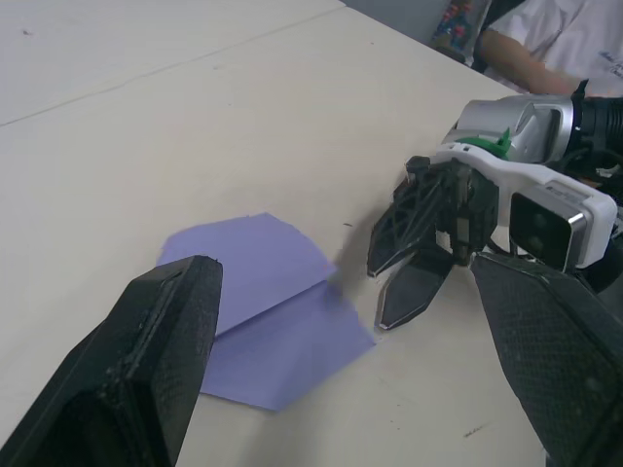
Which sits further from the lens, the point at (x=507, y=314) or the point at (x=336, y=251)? The point at (x=336, y=251), I'd say.
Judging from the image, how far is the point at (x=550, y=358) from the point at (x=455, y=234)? Looks like 16.8 cm.
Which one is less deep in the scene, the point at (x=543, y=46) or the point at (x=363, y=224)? The point at (x=363, y=224), by the look of it.
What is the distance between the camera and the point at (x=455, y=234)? 23.1 cm, roughly.
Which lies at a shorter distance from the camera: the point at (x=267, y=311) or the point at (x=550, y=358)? Going with the point at (x=550, y=358).
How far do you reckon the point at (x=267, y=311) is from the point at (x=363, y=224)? 10.3 cm
